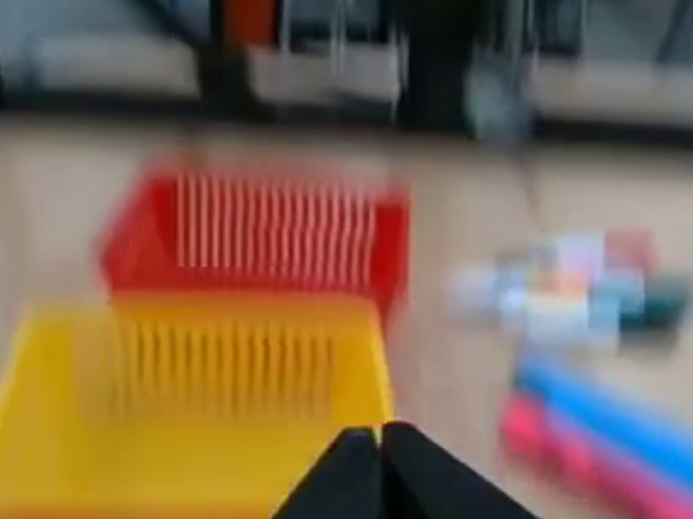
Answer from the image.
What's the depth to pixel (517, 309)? about 0.455 m
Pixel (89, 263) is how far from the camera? about 0.474 m
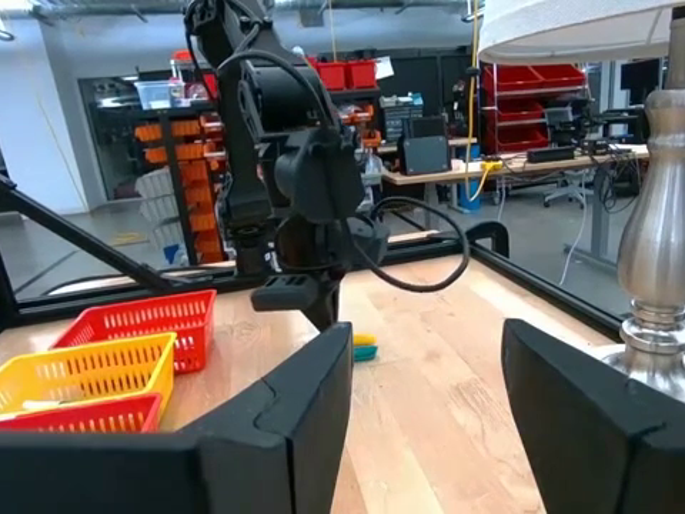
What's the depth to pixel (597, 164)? about 2.411 m
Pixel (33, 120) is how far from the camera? about 4.995 m
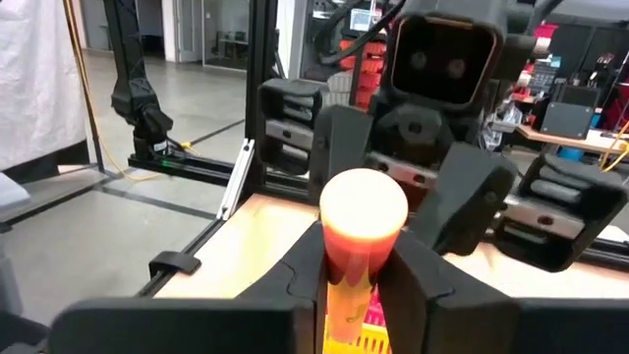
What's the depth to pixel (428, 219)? about 0.129 m
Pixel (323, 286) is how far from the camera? about 0.074 m
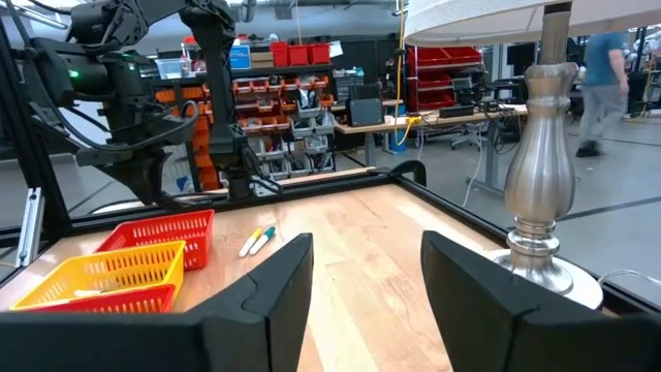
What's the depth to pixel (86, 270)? about 0.423 m
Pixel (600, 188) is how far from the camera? about 2.832 m
